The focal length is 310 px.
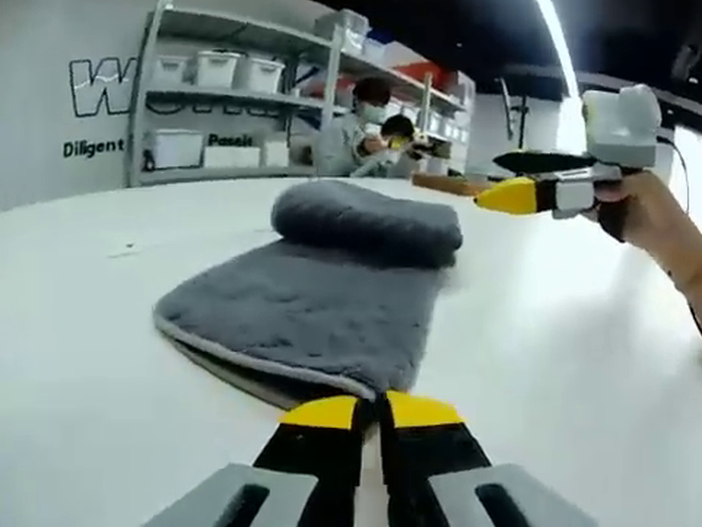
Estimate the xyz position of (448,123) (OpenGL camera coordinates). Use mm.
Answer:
(1324, 1925, -3791)

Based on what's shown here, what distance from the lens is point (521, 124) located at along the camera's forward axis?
1768 millimetres

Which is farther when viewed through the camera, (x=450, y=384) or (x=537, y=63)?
(x=537, y=63)

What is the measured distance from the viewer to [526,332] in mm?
192

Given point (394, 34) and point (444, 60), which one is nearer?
point (394, 34)

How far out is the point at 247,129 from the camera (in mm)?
2516

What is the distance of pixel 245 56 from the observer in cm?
220.4

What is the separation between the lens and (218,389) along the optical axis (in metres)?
0.123

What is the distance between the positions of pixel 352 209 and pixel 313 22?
11.053 feet

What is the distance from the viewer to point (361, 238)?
0.280 meters

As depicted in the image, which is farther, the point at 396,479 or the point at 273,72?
the point at 273,72

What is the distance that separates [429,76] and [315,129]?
159.0 centimetres

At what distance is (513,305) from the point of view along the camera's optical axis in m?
0.233

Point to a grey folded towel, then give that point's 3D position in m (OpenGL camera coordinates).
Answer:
(313, 305), at (-0.023, -0.026, -0.187)

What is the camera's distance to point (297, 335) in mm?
153

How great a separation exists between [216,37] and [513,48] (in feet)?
12.359

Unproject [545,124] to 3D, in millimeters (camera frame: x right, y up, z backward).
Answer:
(3678, 2654, -4631)

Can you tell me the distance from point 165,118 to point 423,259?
2.556 metres

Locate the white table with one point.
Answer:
(27, 345)
